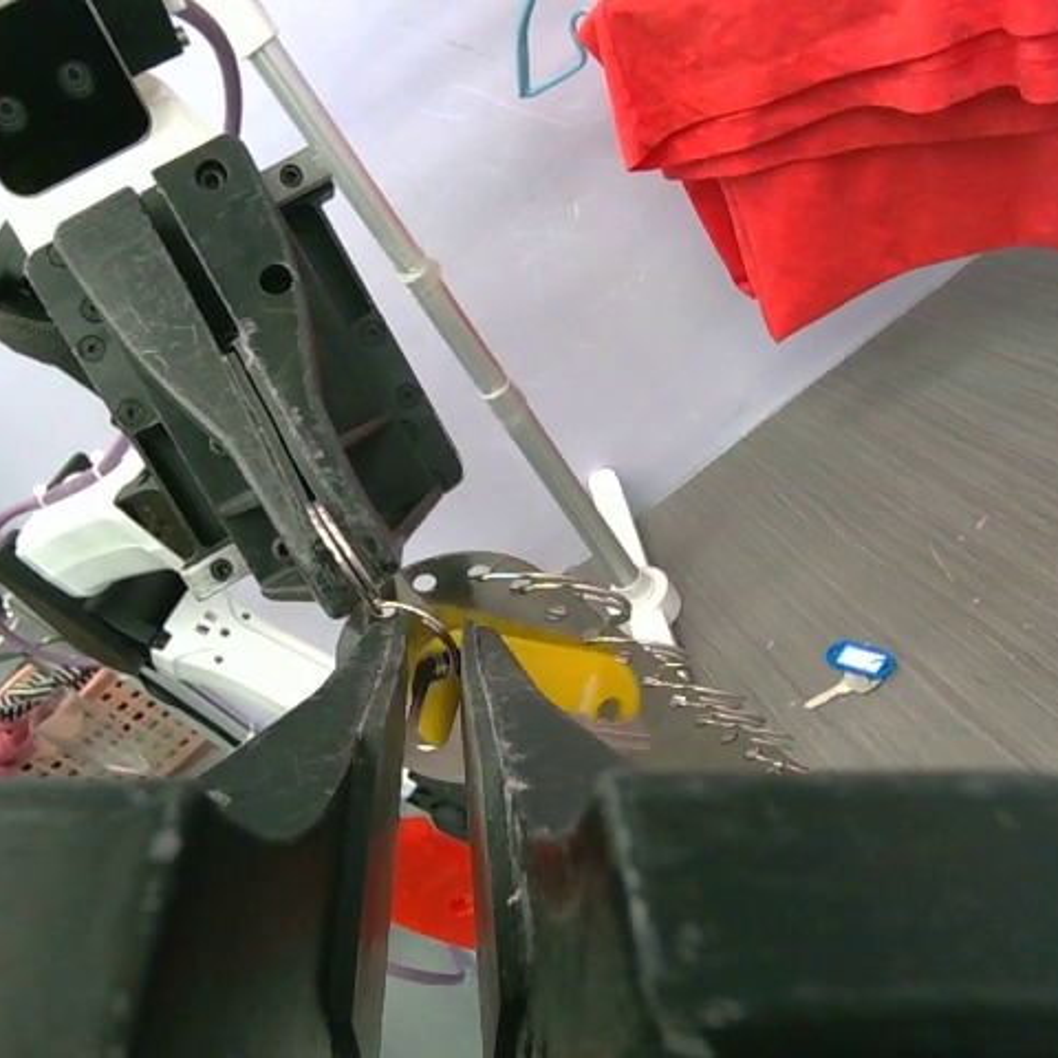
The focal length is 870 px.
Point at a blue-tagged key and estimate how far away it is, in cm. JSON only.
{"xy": [865, 662], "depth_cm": 57.9}
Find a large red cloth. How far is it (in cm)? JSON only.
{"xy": [849, 142], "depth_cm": 53.4}
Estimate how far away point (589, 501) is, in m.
0.666
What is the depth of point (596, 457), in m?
0.862
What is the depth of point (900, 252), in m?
0.597
